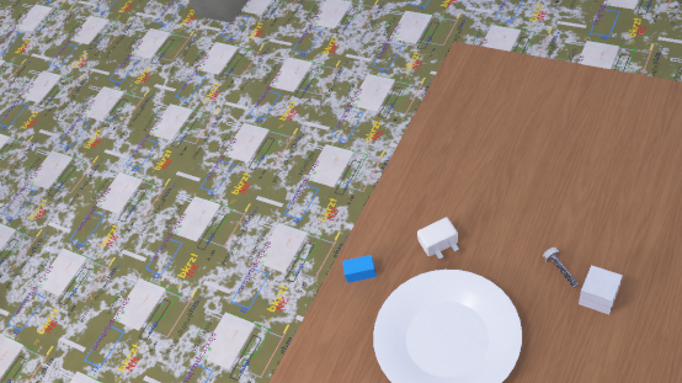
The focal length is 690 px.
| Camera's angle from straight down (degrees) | 38° |
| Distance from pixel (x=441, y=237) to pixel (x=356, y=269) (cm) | 11.4cm |
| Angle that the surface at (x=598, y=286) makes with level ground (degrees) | 0° |
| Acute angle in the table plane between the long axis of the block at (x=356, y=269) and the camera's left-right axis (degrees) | 7° |
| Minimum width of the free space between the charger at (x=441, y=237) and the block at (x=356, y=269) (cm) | 6.5cm |
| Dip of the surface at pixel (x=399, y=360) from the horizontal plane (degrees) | 23° |
